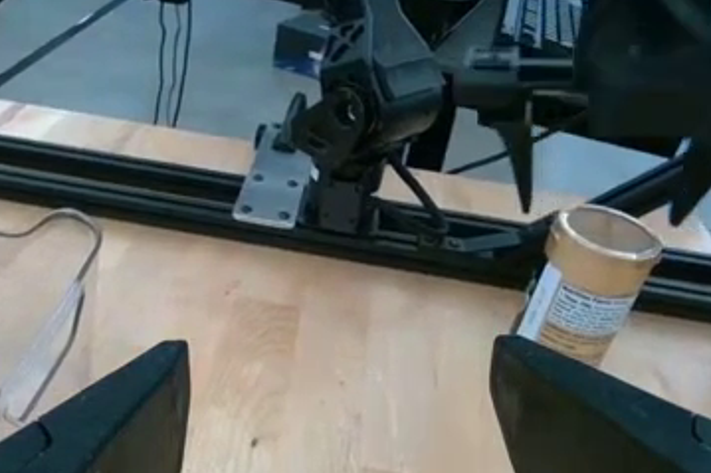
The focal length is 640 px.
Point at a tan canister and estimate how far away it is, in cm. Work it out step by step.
Position in the image: (603, 248)
Endpoints: (548, 263), (633, 300)
Size in the image = sqrt((633 - 548)**2 + (300 - 263)**2) = 93 px
True size ~ 5.1 cm
Depth = focal length * true size / size in the image = 640 * 5.1 / 93 = 35.1 cm
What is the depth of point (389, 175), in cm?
62.6
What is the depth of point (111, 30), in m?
3.443
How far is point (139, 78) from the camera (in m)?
2.977
